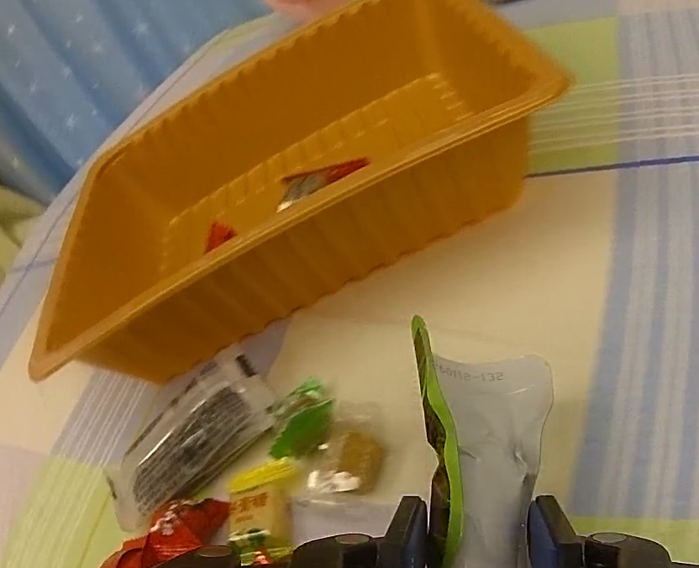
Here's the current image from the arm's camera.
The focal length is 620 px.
what is distance of pixel <628, 328> to the camera
No need to be exact. Tell me briefly.
Depth: 213 millimeters.
what is distance of pixel <686, 44> to the camera
No need to be exact. Tell me briefly.
Depth: 323 millimeters.
what is distance of pixel <596, 223> to the camera
No need to be exact. Tell me briefly.
Depth: 256 millimeters.
what is distance of pixel <444, 38> to the camera
No need to be exact. Tell me briefly.
Depth: 368 millimeters.
